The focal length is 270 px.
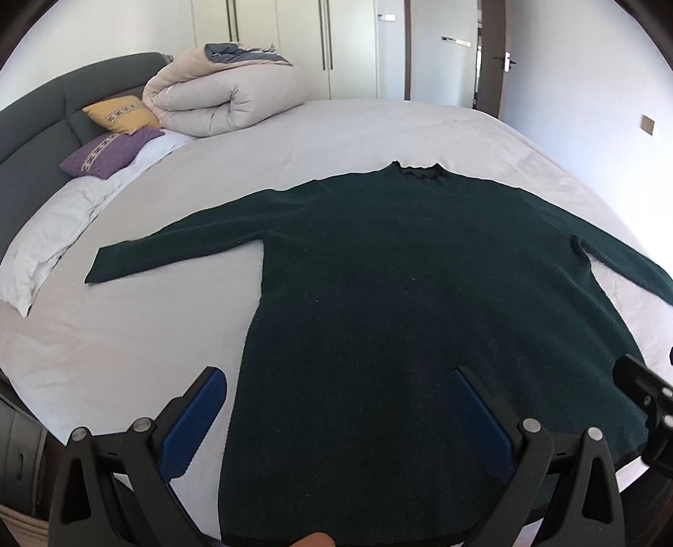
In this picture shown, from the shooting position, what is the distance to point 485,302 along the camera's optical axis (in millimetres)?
245

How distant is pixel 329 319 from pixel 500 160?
67.1 cm

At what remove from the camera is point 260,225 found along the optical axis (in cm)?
37.8

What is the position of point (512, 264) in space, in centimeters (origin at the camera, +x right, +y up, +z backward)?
(21.8, 1.2, -28.1)

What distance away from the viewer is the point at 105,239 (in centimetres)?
47.6

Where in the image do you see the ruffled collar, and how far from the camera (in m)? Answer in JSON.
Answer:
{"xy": [418, 171], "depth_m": 0.490}

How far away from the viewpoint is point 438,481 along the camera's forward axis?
135 millimetres

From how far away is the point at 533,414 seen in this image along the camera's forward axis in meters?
0.154

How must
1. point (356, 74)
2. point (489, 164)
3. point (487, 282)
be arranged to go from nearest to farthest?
point (487, 282), point (489, 164), point (356, 74)

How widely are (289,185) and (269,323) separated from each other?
33.7cm

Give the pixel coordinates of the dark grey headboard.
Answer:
(33, 118)

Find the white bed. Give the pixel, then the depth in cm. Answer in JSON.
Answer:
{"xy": [379, 131], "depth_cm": 75.5}

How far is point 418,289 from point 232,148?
777 millimetres

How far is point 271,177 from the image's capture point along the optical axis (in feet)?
1.780

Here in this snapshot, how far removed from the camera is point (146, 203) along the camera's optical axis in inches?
22.36

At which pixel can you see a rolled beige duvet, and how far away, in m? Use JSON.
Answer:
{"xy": [222, 96], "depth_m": 0.956}

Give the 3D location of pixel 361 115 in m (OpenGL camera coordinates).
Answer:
(0.101, 0.635, -0.945)

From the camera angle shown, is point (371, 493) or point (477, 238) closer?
point (371, 493)

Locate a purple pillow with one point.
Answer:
[108,152]

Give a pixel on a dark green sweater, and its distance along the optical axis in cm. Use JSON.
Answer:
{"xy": [413, 302], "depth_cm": 25.6}

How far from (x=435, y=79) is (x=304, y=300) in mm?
3422

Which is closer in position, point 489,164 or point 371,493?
point 371,493

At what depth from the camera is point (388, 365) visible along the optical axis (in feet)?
0.688
